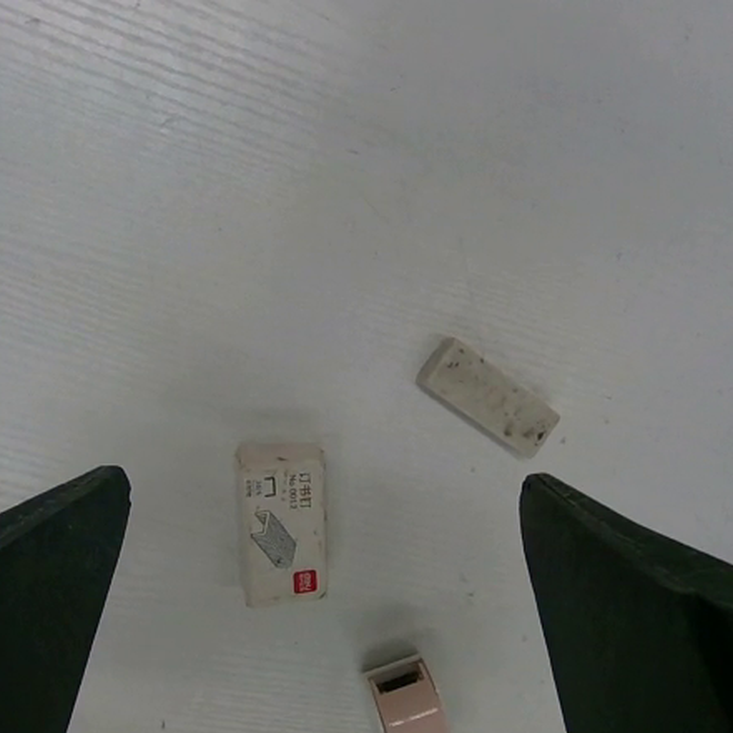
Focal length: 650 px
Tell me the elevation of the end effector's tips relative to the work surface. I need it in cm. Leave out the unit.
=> 8
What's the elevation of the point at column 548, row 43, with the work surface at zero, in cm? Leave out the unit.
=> 0
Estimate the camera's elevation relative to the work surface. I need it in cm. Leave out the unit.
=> 22
